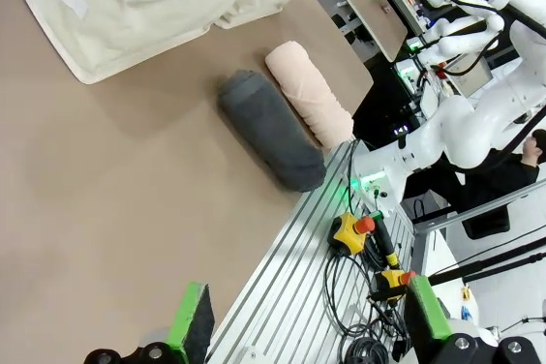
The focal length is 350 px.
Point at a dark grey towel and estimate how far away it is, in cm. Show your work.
Location: (253, 104)
Endpoints: (230, 77), (320, 184)
Size in the image = √((320 − 230)² + (184 − 77)²) = 140 px
Real size ≈ 20.6 cm
Distance = focal length × real size / size in the image = 350 × 20.6 / 140 = 51.5 cm
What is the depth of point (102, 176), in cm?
32.8
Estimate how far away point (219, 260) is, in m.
0.408
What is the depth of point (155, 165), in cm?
38.5
